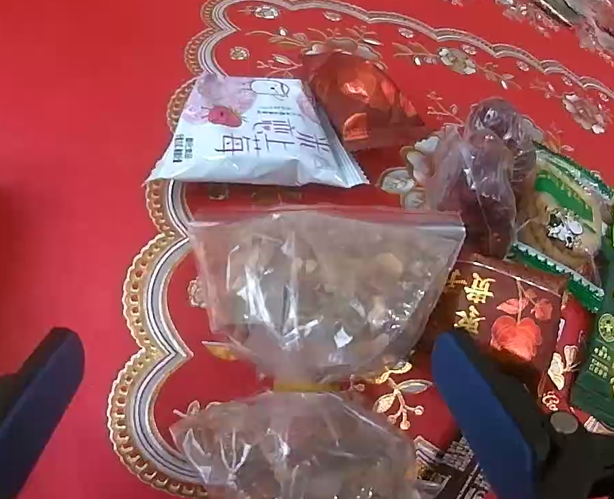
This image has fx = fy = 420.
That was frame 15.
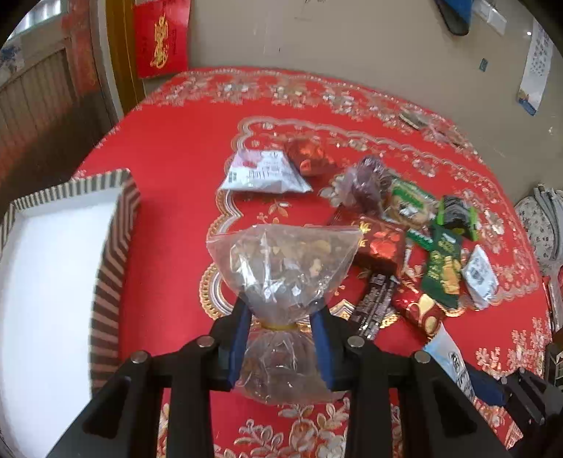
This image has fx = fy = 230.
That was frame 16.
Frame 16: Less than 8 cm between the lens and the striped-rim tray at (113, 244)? No
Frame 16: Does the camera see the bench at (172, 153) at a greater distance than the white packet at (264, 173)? Yes
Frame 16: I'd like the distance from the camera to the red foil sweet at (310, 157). Approximately 19.6 cm.
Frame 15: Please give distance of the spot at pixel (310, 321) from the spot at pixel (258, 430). About 3.2 cm.
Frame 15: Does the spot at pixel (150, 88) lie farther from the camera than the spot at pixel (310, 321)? Yes
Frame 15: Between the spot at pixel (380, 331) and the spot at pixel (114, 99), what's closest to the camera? It's the spot at pixel (380, 331).
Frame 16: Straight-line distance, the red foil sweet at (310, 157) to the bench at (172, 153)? I'd say 16.1 cm.
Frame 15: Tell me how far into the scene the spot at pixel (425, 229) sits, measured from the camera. 13.2 cm, roughly.
